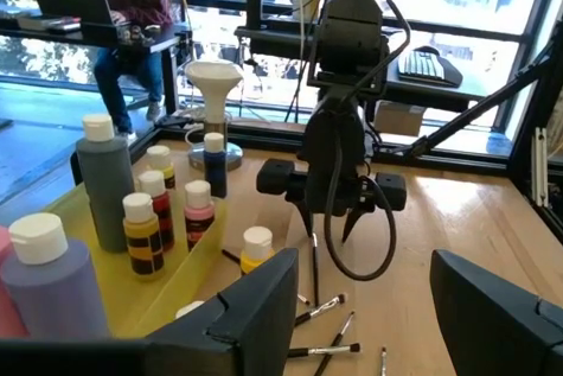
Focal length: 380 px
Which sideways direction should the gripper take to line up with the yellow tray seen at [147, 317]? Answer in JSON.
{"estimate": "left"}
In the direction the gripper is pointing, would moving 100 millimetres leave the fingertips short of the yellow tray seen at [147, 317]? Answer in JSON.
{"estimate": true}
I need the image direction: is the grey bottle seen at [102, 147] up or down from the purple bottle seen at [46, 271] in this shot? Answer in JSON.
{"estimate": "up"}
